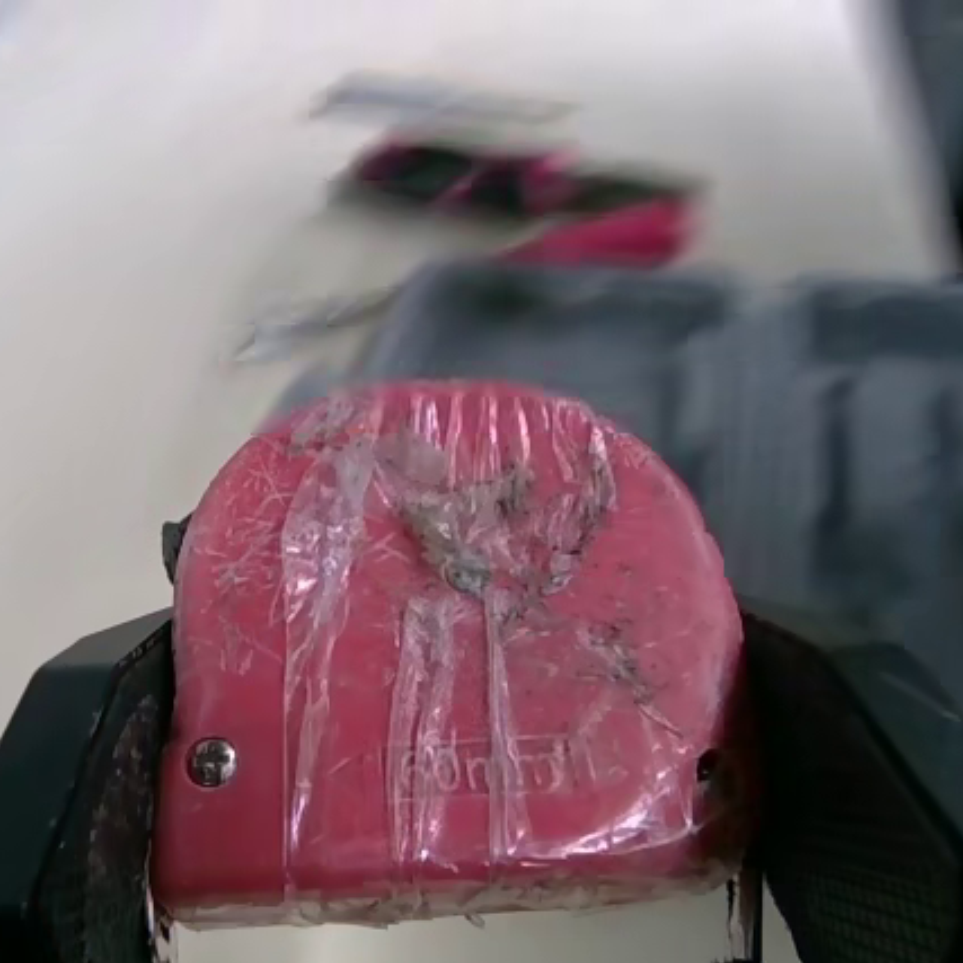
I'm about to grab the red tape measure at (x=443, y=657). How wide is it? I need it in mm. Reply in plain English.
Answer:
Width-wise, the red tape measure at (x=443, y=657) comes in at 53 mm.
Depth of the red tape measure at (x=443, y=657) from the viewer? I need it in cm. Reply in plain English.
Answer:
The red tape measure at (x=443, y=657) sits 8.1 cm from the camera.
